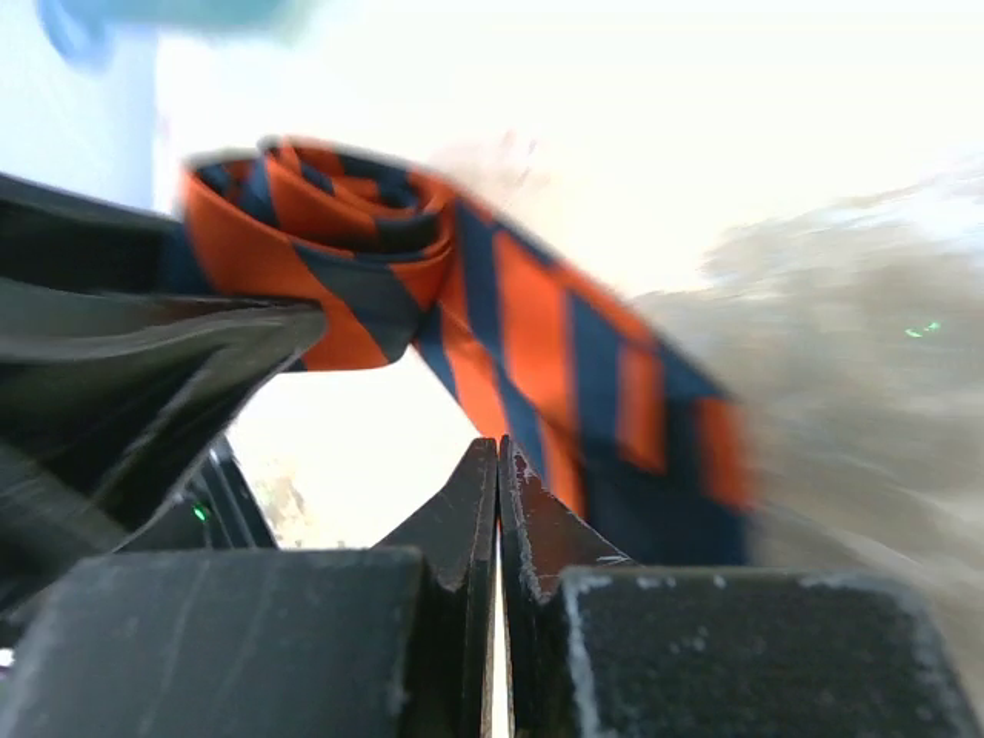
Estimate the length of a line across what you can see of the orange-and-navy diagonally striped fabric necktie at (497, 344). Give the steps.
Physical size ≈ 14.9 cm
Edges: (193, 170), (746, 488)
Size in the image = √((746 - 193)² + (488 - 170)²) = 638 px
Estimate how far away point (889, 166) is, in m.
0.104
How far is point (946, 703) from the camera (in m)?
0.029
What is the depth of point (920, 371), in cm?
10.4
